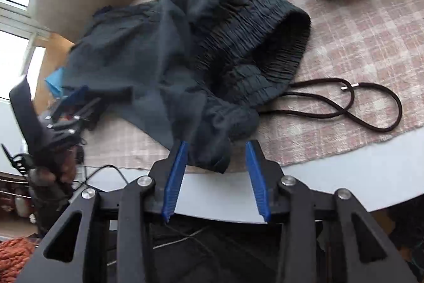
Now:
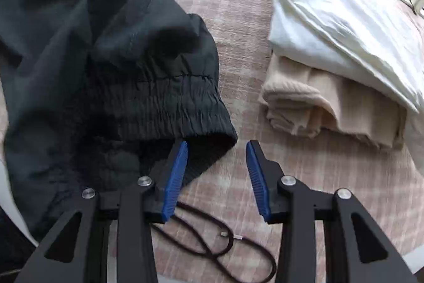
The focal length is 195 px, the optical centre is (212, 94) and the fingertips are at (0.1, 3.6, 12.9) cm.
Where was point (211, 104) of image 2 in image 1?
[276, 2]
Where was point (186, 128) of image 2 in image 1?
[271, 22]
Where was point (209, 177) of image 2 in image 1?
[310, 53]
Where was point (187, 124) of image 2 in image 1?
[271, 20]
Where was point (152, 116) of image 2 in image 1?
[249, 31]
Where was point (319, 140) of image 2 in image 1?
out of view
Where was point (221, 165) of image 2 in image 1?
[312, 41]
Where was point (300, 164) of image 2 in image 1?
[364, 11]
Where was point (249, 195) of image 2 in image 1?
[343, 49]
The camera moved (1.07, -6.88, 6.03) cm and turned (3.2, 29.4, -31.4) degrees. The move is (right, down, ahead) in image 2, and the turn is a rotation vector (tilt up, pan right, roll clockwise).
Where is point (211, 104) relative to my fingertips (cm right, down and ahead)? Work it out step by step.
In image 1: (276, 2)
Lens distortion: large, but it mostly cancels out here
Without the rotation = (276, 2) rotated by (-3.2, -29.4, 31.4) degrees = (210, 38)
Disparity in y = 38 - 104 = -66 px
Pixels from centre = 38 - 94 = -56 px
Depth = (focal length * move down - pixels from centre * move ahead) / disparity = (195 * (-6.88) - (-56) * 6.03) / (-66) = (-1341.6 - (-337.68)) / (-66) = -1003.92 / (-66) = 15.2 cm
Right of the camera = (x - centre x) * depth / focal length = (211 - 212) * 15.2 / 195 = -0.1 cm
Down from the camera = (y - centre y) * depth / focal length = (104 - 94) * 15.2 / 195 = 0.8 cm
From the fingertips = (right, down, depth) - fingertips = (-0.1, 0.8, 15.2) - (0.1, 3.6, 12.9) = (-0.2, -2.8, 2.3) cm
Between the fingers? no
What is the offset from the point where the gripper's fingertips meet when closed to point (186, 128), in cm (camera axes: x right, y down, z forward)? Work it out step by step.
In image 1: (271, 22)
Lens distortion: small
Without the rotation = (271, 22) rotated by (-3.2, -29.4, 31.4) degrees = (197, 50)
Disparity in y = 50 - 128 = -78 px
Pixels from centre = 50 - 94 = -44 px
Depth = (focal length * move down - pixels from centre * move ahead) / disparity = (195 * (-6.88) - (-44) * 6.03) / (-78) = (-1341.6 - (-265.32)) / (-78) = -1076.28 / (-78) = 13.8 cm
Right of the camera = (x - centre x) * depth / focal length = (186 - 212) * 13.8 / 195 = -1.8 cm
Down from the camera = (y - centre y) * depth / focal length = (128 - 94) * 13.8 / 195 = 2.4 cm
From the fingertips = (right, down, depth) - fingertips = (-1.8, 2.4, 13.8) - (0.1, 3.6, 12.9) = (-1.9, -1.2, 0.9) cm
Between the fingers? maybe
